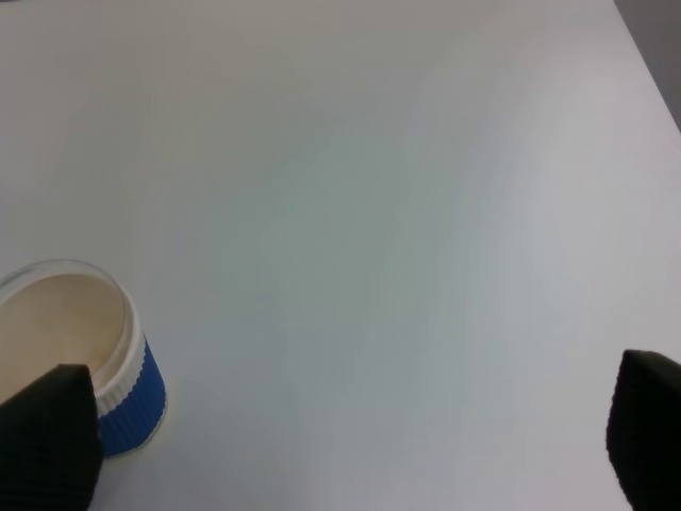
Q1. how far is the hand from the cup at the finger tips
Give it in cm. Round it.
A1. About 22 centimetres

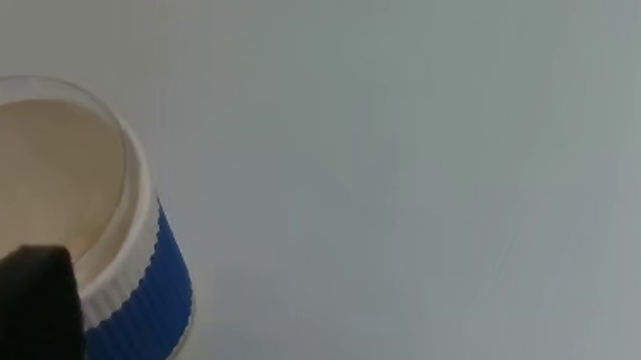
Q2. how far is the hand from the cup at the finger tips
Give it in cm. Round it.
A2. About 22 centimetres

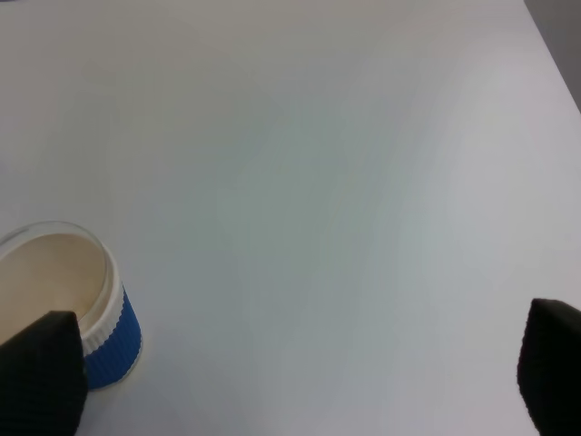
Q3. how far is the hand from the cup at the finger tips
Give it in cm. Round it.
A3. About 22 centimetres

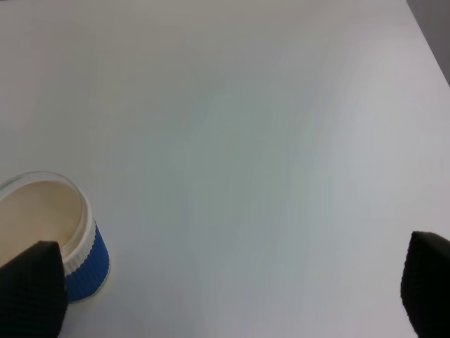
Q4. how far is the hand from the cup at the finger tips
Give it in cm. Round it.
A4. About 22 centimetres

